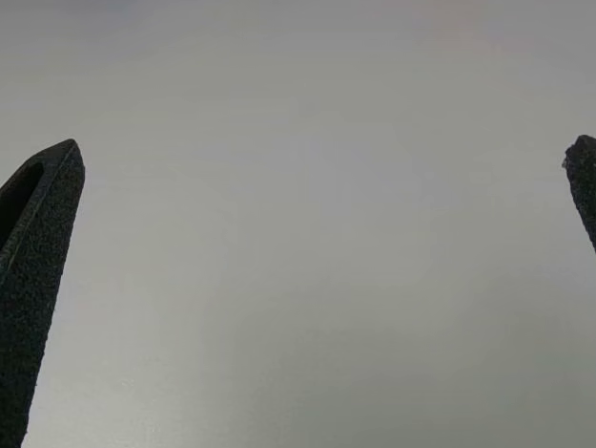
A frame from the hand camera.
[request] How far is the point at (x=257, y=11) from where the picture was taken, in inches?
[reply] 17.3 inches
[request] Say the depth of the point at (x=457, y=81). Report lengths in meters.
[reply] 0.372 meters
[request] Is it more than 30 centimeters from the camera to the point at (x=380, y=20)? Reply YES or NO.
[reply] YES
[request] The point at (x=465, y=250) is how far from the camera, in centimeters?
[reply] 27.8 centimeters
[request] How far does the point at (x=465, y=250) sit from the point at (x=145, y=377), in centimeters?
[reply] 14.6 centimeters
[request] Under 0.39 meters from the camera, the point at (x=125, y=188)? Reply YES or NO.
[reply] YES
